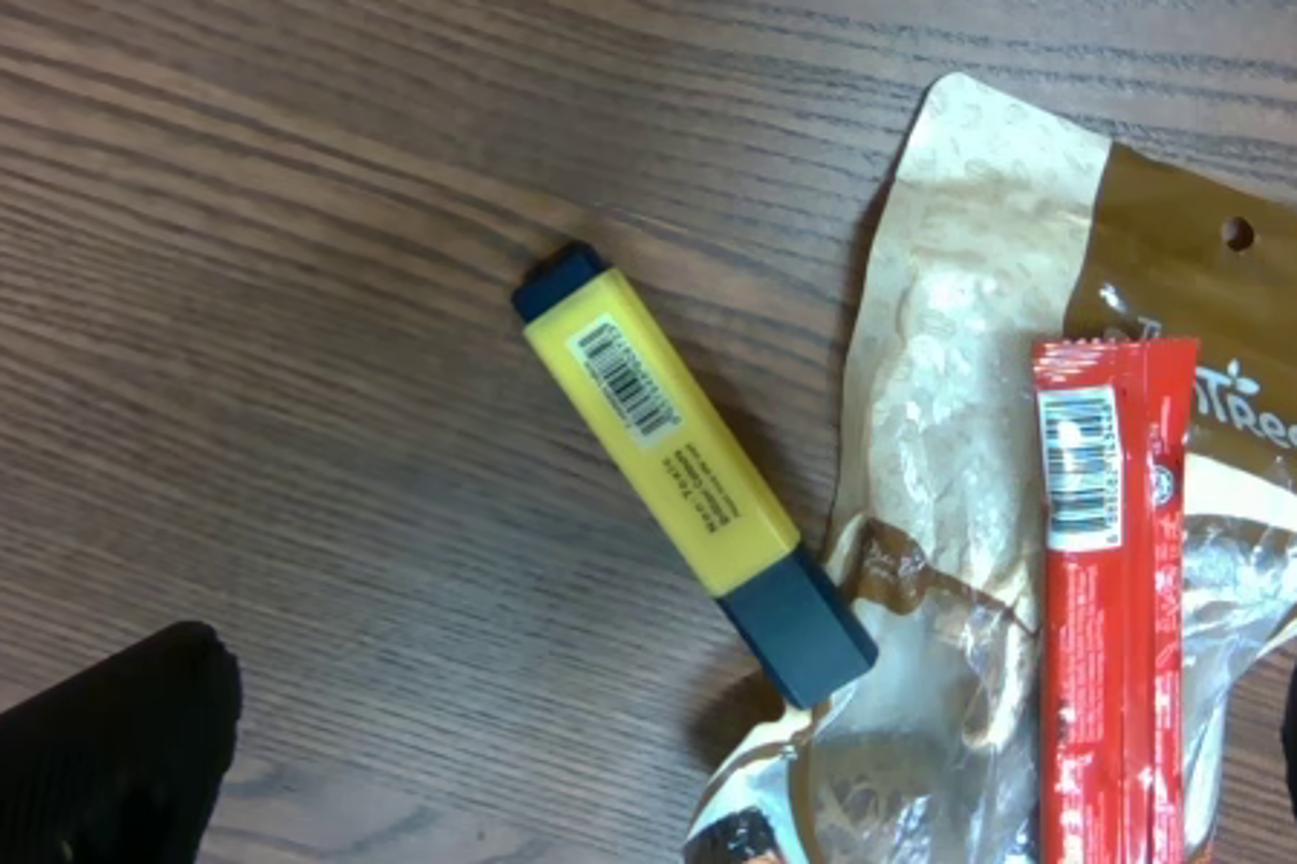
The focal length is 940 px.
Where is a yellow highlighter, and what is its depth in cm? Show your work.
Position in the image: (596, 339)
Edges: (545, 262), (837, 689)
Apparent span = √((837 − 545)² + (689 − 262)²) = 517 px
Real span ≈ 11.7 cm
Depth = focal length × real span / apparent span = 940 × 11.7 / 517 = 21.3 cm
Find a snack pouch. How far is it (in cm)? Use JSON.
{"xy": [1052, 238], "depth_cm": 20.2}
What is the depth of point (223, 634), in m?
0.234
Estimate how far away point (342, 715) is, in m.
0.239
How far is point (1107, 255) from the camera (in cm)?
20.3
